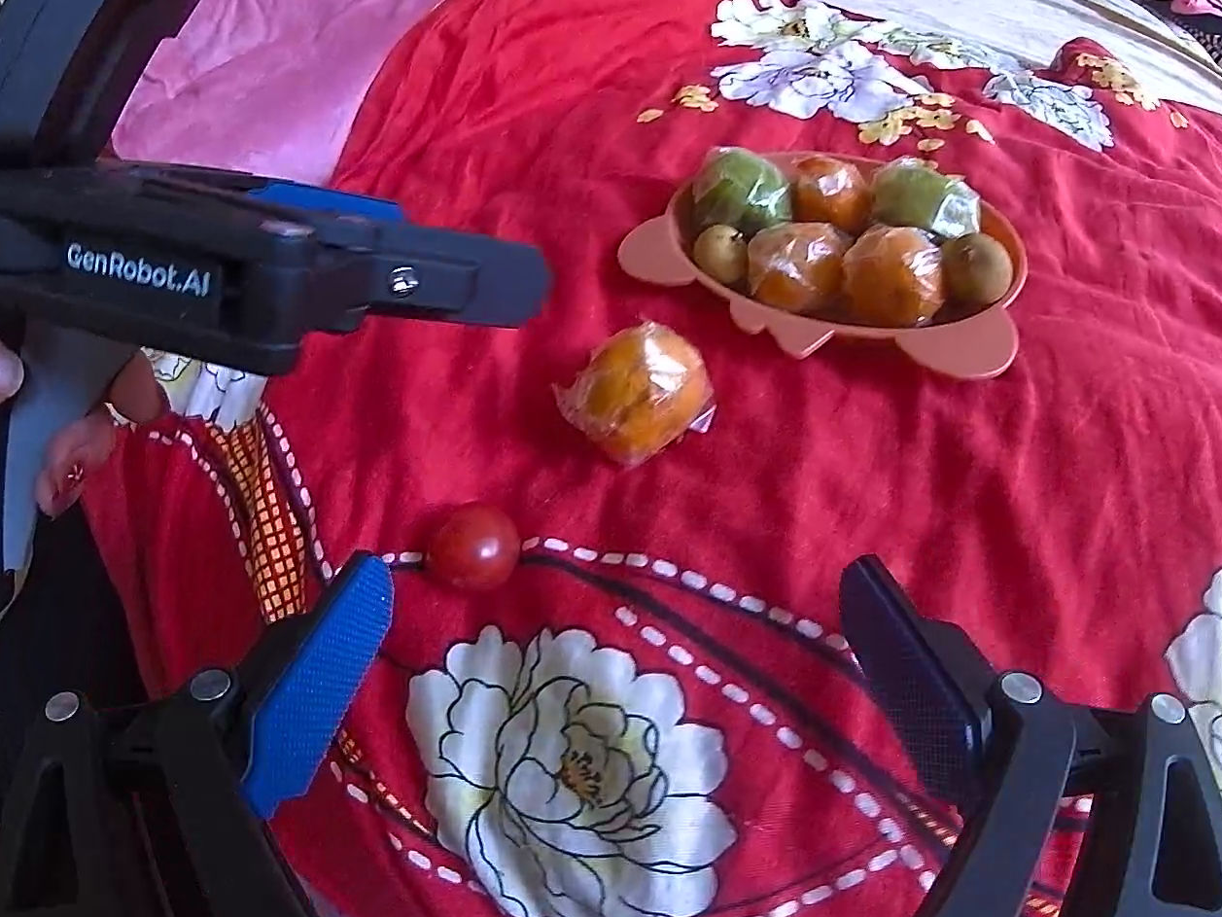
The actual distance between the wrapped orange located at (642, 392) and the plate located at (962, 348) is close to 107 mm.
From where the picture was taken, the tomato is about 167 mm away.
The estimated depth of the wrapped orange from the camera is 171 mm.
